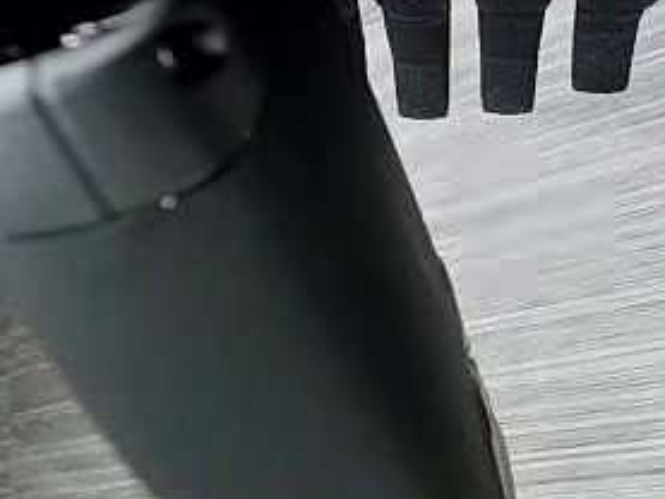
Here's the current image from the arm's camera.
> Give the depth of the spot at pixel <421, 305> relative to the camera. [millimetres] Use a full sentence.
In camera coordinates, the spot at pixel <421, 305> has a depth of 78 mm.
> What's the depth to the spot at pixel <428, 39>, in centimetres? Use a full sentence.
From where the picture was taken, the spot at pixel <428, 39> is about 14.0 cm away.
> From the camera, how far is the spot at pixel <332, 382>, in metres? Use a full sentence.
Seen from the camera, the spot at pixel <332, 382> lies at a depth of 0.073 m.
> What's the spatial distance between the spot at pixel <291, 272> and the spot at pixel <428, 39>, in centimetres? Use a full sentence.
A straight line from the spot at pixel <291, 272> to the spot at pixel <428, 39> would be 8.9 cm long.
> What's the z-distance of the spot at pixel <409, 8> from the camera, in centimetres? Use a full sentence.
The depth of the spot at pixel <409, 8> is 12.7 cm.
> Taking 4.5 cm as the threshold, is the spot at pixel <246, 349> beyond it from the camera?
Yes.
